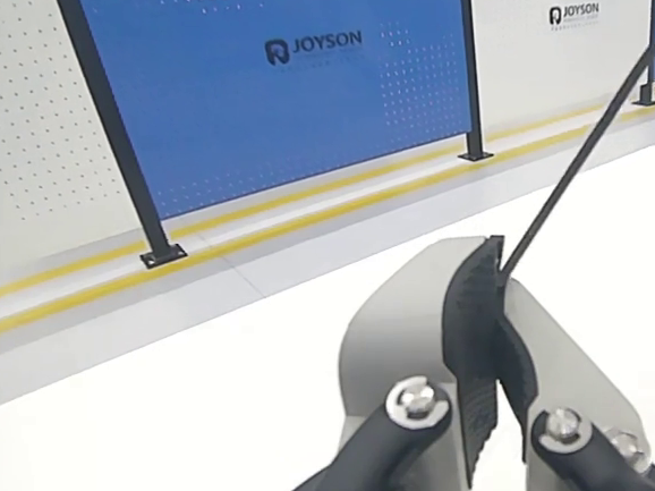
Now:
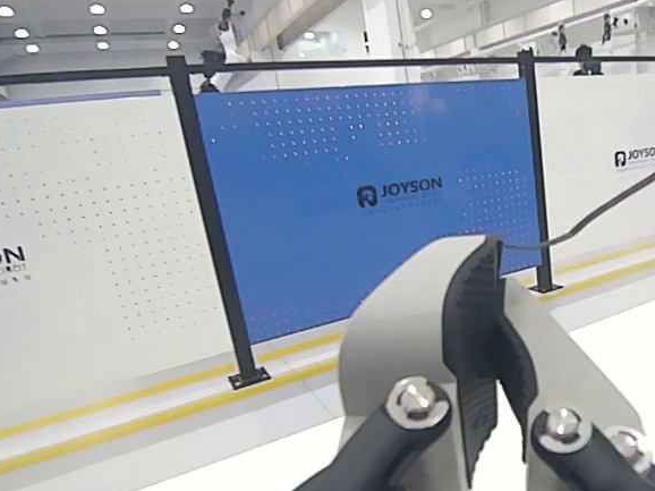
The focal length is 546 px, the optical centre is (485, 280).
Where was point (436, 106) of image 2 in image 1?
out of view
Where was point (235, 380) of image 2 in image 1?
[147, 258]
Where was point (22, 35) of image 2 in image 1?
out of view
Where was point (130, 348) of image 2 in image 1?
[24, 230]
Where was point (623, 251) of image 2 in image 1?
[555, 117]
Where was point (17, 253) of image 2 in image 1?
out of view
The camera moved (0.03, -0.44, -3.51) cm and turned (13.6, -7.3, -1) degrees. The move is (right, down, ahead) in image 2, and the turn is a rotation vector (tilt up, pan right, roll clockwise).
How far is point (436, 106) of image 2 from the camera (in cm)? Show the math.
In image 1: out of view, so can't triangulate
Estimated depth ≈ 241.4 cm
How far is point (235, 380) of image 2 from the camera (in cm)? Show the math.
In image 1: (147, 258)
Lens distortion: too large to triangulate
Estimated depth ≈ 205.9 cm
